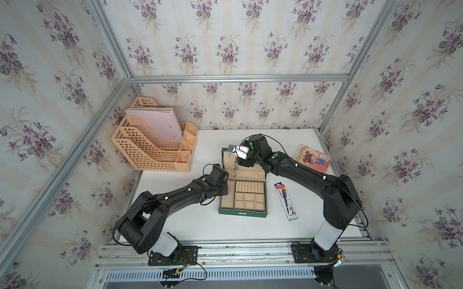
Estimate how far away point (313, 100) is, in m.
1.11
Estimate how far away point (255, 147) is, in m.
0.68
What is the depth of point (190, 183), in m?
0.63
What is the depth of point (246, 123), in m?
1.24
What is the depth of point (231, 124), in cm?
124.0
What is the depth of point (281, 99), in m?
1.11
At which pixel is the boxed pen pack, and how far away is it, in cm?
(291, 214), 84.8 cm
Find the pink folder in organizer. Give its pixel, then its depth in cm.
(166, 126), 97.0 cm
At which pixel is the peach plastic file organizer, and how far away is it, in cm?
(136, 141), 95.9 cm
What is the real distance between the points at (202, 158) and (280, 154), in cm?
56.1
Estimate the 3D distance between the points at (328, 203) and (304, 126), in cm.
90.2
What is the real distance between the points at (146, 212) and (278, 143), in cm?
50.0
